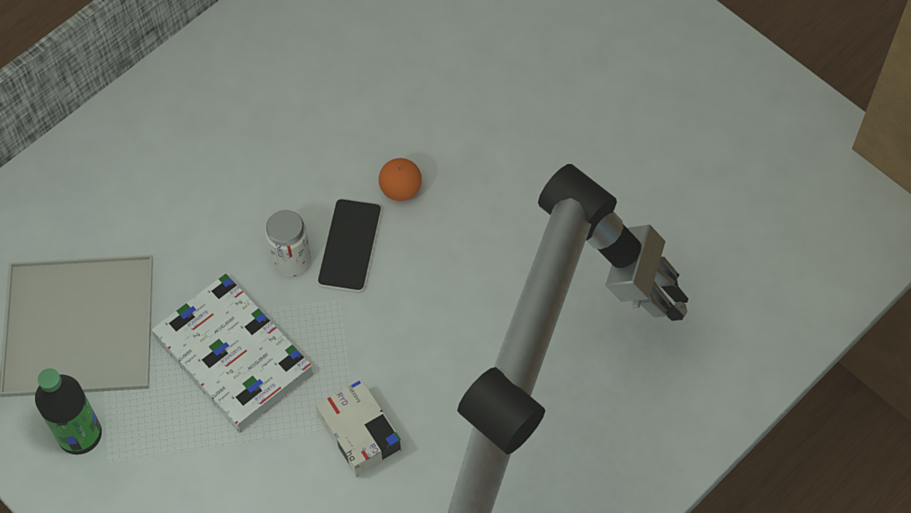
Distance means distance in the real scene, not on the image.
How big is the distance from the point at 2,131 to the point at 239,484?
68.7 centimetres

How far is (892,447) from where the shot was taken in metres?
3.11

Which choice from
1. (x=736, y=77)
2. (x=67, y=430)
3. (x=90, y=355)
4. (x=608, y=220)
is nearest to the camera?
(x=608, y=220)

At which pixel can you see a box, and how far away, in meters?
[359, 427], 2.412 meters

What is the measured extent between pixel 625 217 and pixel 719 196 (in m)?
0.15

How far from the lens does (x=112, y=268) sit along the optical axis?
258.6 cm

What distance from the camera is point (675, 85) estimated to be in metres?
2.74

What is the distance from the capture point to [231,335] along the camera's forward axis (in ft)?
8.19

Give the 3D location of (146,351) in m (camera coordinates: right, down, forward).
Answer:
(-0.466, 0.143, 2.518)

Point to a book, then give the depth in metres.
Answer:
(233, 353), 2.482 metres

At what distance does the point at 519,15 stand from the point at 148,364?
85.8 cm

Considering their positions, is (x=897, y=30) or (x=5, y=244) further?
(x=5, y=244)

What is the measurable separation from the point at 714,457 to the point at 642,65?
691mm

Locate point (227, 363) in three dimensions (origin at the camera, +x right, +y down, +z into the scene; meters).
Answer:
(-0.338, 0.159, 2.474)

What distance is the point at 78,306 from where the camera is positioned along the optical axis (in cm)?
255.6

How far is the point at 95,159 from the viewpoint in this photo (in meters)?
2.68

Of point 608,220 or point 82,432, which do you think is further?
point 82,432

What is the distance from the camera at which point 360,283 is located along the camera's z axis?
8.408 feet

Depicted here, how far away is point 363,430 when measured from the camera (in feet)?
7.91
